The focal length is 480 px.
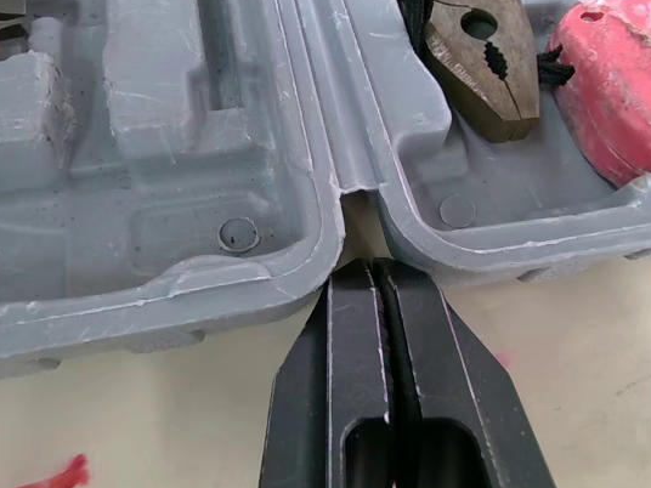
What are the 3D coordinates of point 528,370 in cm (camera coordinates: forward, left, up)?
(9.2, -4.0, -2.5)

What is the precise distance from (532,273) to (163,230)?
0.07 metres

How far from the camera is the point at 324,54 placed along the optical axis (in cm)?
9.6

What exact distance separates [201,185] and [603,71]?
88 mm

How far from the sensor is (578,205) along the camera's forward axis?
10.0cm

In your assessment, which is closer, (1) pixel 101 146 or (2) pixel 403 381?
(2) pixel 403 381

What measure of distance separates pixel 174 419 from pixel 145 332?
0.02 metres

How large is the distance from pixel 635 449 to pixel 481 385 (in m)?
0.05

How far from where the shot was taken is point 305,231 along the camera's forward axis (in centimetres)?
8.1

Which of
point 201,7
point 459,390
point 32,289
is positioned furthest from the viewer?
point 201,7

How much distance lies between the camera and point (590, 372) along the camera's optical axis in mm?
92

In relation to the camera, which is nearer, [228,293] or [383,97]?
[228,293]

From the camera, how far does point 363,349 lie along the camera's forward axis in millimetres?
68

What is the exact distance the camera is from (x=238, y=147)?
0.10 m

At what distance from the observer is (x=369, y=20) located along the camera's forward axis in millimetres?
104

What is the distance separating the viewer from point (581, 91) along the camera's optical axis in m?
0.10

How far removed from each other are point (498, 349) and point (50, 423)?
8.4 centimetres

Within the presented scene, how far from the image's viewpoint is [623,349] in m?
0.09

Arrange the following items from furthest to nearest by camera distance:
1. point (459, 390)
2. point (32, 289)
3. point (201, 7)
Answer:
point (201, 7) > point (32, 289) > point (459, 390)

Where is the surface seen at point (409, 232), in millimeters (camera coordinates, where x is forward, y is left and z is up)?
(82, -14, 2)

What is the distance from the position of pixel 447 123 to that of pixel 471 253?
0.097 ft

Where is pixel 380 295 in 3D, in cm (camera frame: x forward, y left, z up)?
(8.5, -1.0, -0.9)
